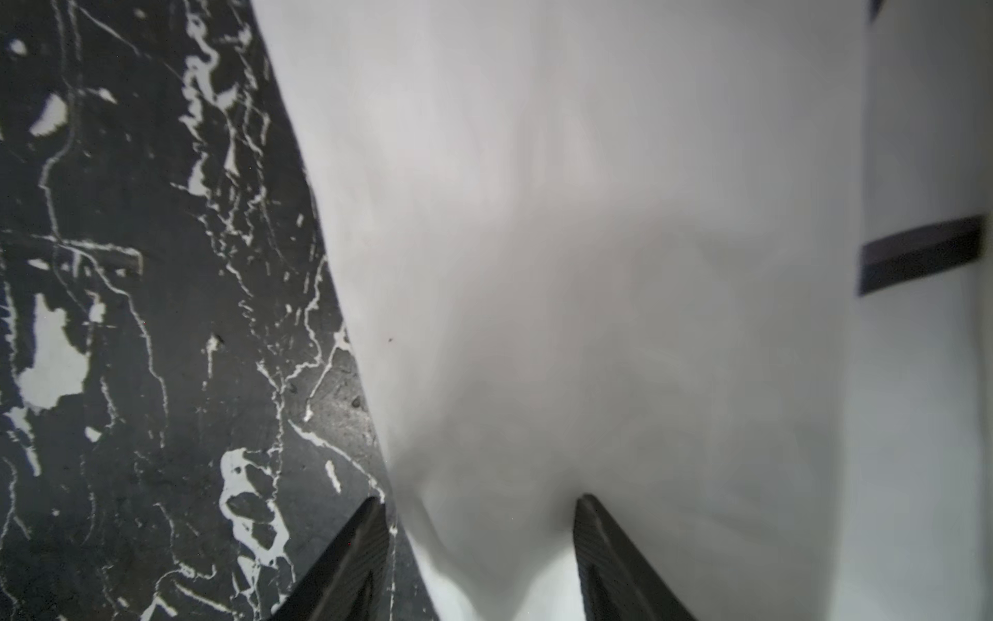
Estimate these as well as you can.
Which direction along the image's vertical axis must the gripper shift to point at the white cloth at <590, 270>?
up
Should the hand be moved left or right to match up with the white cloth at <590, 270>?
right
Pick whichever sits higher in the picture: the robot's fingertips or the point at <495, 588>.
the robot's fingertips
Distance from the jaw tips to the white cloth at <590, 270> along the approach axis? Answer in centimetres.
1.5 centimetres
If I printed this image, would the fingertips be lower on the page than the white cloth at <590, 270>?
yes
